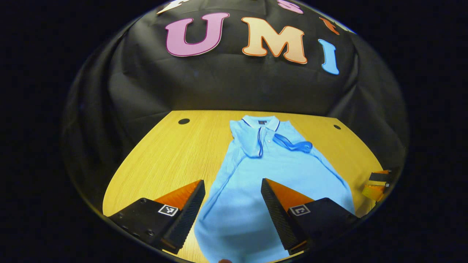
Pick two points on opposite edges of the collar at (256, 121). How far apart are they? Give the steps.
Actual size ≈ 16.7 cm
Opposite edges: (242, 119), (279, 124)
Apparent size = √((279 - 242)² + (124 - 119)²) = 37 px
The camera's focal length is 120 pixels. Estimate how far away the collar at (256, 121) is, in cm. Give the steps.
Depth = focal length · actual size / apparent size = 120 · 16.7 / 37 = 54.2 cm
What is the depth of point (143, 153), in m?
0.281
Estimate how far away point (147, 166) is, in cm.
24.3
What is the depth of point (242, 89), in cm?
52.9
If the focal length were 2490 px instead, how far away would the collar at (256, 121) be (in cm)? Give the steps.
Depth = focal length · actual size / apparent size = 2490 · 16.7 / 37 = 1123.9 cm
